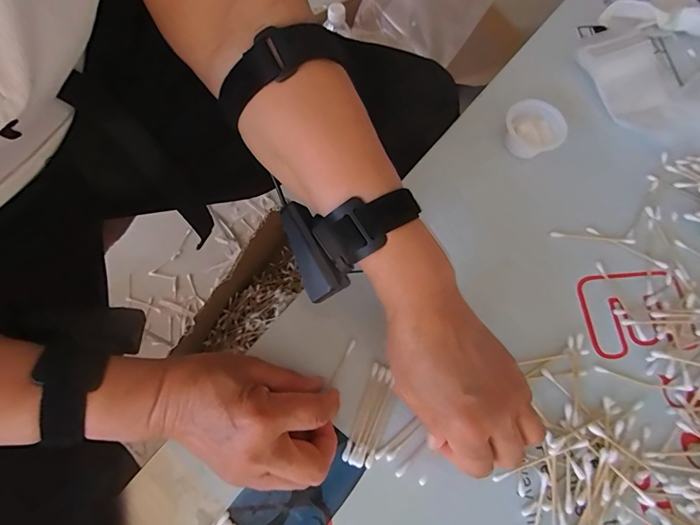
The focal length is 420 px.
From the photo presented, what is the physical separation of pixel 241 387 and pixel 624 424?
28.2 cm

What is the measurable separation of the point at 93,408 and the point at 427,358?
20.0cm

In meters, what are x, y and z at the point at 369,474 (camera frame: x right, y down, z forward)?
(0.013, 0.153, 0.300)

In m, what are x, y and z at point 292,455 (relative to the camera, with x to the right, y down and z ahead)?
(-0.036, 0.119, 0.256)

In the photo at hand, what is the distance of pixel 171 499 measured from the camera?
0.287m

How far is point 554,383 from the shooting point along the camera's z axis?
1.083 feet

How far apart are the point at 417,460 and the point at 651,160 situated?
0.352 m

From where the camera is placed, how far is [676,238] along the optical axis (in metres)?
0.379

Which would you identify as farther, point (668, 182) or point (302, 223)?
point (668, 182)

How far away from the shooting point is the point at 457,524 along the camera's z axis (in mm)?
293

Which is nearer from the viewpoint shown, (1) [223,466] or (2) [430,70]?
(1) [223,466]

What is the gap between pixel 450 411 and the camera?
24.8 cm

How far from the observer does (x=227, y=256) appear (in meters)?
0.815

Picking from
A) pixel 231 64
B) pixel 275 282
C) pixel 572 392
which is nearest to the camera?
pixel 231 64

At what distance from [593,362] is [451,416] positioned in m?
0.161

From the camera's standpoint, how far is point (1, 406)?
0.708 feet

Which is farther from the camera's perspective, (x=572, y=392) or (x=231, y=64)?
(x=572, y=392)

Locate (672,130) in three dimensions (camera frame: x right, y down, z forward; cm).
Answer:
(30.7, -12.6, 40.7)

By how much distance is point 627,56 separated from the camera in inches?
16.77

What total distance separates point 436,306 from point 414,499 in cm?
14.6

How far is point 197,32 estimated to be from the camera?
233 millimetres

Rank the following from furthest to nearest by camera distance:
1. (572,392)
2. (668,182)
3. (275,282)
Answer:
(275,282)
(668,182)
(572,392)

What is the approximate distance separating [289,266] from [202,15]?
0.589m
